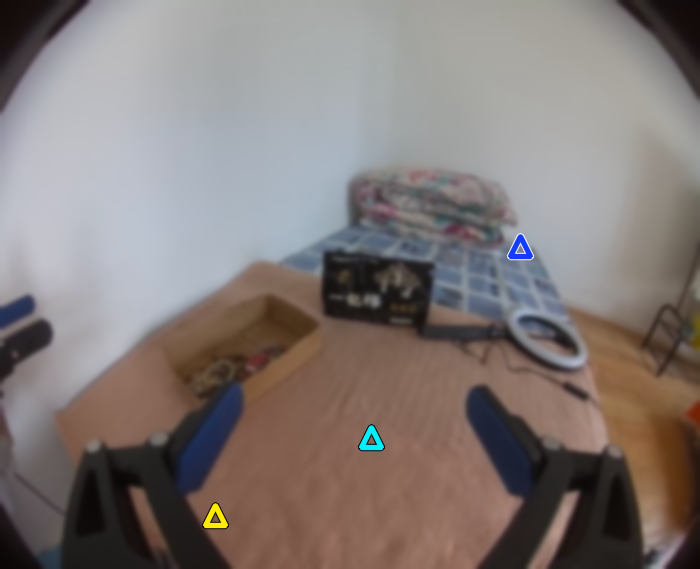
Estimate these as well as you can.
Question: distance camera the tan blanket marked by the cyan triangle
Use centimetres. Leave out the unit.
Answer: 35.2

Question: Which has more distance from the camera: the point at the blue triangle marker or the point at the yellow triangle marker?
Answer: point at the blue triangle marker

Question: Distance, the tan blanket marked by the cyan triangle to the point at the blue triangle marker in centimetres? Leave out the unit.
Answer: 145.6

